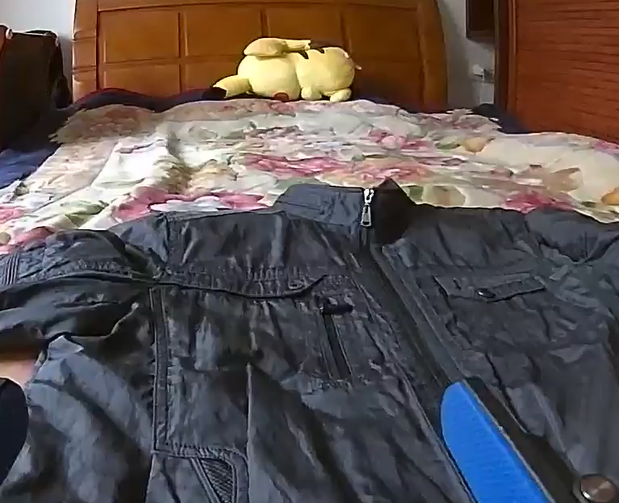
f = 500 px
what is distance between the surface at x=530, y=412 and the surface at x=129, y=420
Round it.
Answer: 24 cm
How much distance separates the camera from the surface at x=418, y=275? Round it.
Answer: 47 cm
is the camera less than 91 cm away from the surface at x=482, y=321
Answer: yep
